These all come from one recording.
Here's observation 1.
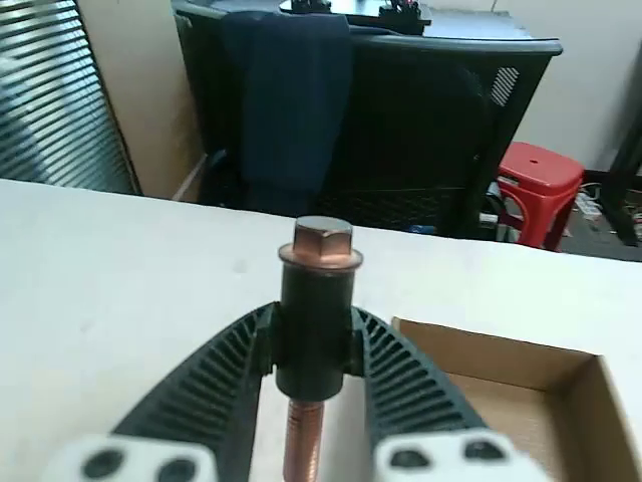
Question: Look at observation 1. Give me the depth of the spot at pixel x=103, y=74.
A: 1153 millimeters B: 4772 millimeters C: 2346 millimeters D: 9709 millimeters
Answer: A

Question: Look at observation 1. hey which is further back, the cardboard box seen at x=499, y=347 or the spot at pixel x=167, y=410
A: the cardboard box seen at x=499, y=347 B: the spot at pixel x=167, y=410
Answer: A

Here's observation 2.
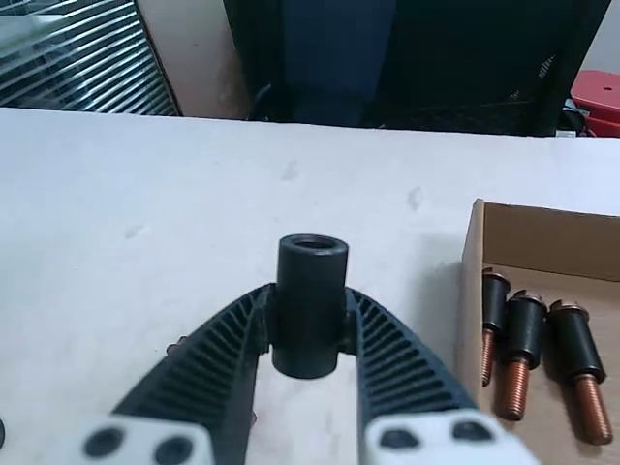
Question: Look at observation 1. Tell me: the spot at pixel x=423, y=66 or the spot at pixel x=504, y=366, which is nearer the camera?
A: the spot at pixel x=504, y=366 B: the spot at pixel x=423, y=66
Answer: A

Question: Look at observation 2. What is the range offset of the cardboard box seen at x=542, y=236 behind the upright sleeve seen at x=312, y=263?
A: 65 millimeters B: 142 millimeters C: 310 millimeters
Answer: B

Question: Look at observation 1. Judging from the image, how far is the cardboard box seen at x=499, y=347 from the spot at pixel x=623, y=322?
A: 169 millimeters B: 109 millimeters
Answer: A

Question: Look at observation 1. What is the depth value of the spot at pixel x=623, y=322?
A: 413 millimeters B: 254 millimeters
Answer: A

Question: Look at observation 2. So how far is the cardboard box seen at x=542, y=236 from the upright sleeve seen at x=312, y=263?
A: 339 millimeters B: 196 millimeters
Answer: B

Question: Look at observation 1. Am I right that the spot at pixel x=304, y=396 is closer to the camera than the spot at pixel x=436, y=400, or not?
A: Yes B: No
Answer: B

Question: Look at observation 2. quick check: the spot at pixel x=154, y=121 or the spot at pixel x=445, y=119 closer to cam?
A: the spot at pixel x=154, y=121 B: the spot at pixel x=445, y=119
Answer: A

